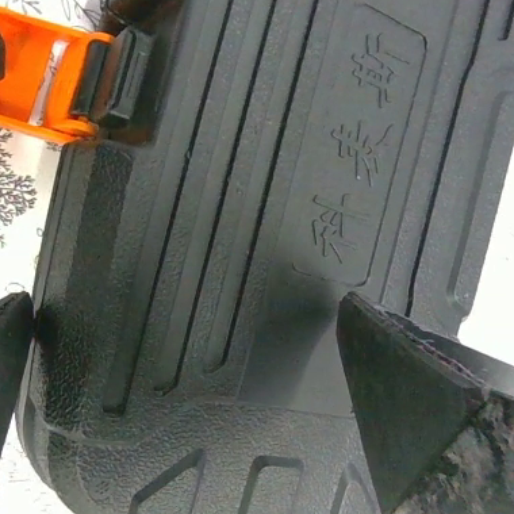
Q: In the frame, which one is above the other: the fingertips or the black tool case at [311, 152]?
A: The black tool case at [311, 152].
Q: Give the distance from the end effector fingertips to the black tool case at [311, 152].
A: 55 millimeters.
